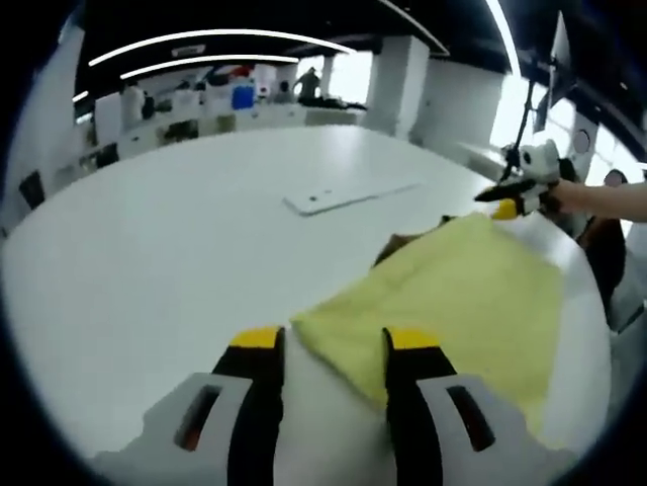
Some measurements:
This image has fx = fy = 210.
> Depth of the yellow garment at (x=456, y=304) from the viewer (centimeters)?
Approx. 16.6 centimeters
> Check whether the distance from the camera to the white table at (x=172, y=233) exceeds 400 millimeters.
No
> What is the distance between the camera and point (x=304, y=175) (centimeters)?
Approx. 35.9 centimeters
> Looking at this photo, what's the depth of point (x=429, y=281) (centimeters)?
Approx. 18.5 centimeters
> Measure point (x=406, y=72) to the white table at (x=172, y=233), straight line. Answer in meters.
Approx. 4.471 meters
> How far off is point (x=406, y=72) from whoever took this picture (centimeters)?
Approx. 296.5 centimeters
